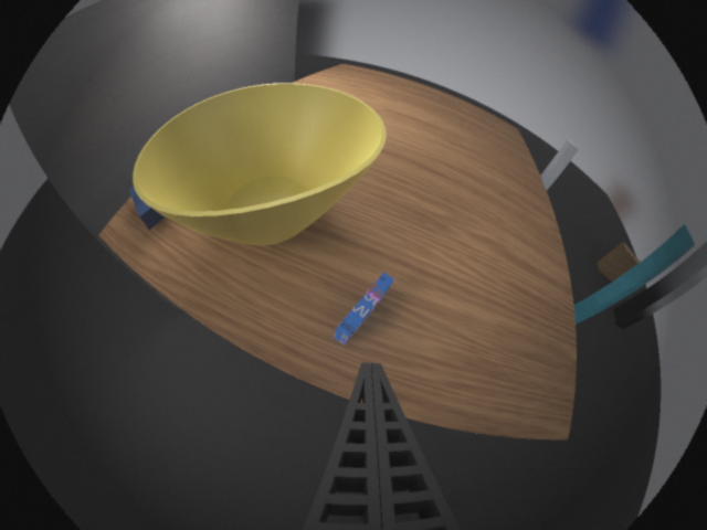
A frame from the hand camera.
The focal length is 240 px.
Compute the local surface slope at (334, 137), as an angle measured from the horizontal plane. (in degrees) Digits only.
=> 63
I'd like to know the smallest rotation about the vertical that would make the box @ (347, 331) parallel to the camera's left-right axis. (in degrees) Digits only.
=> 52
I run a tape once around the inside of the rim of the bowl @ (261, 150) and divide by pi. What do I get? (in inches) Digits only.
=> 9.2
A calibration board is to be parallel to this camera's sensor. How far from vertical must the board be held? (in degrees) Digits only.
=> 59
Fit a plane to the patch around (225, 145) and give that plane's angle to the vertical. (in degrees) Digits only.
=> 29
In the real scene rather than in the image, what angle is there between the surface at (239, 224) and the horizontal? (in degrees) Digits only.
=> 69
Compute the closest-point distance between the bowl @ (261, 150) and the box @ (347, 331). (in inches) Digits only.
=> 2.9
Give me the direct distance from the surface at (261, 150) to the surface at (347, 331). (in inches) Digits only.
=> 10.3
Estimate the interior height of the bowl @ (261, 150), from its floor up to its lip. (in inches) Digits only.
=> 4.6
